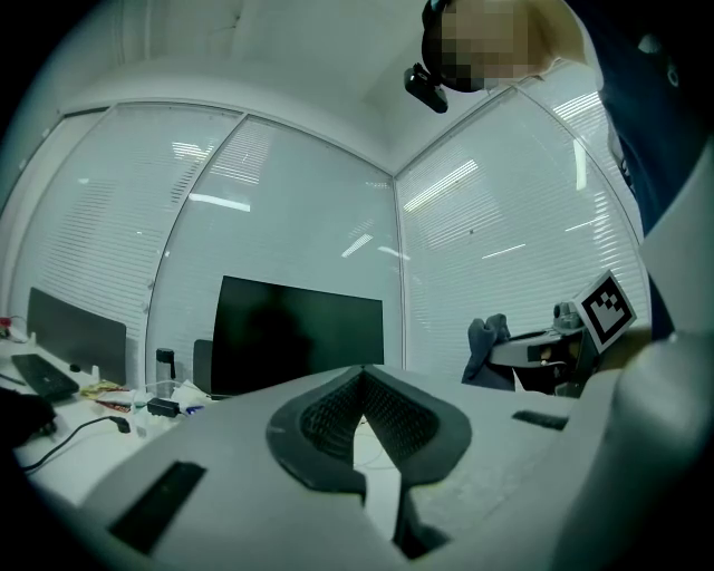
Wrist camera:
Input: Could you work out the distance between point (314, 300) and point (249, 332)? Give it in millimetres.
Output: 236 millimetres.
Input: Which is farther out, point (405, 404) or point (453, 204)?
Output: Point (453, 204).
Input: What depth does the camera see point (427, 326) at? Give it in millimetres.
Output: 903 millimetres.
Input: which of point (249, 332) and point (347, 388) does the camera see from farther away
Output: Point (249, 332).
Input: distance from point (405, 404) to point (328, 135)? Give it in millimetres.
Output: 1568 millimetres.
Input: Checking: how far is point (453, 204) from point (347, 388)? Give it in millimetres.
Output: 1100 millimetres.
Input: Depth ordering question: point (328, 135) in front of point (314, 300) relative to the camera? Reply YES or NO.
Output: NO.
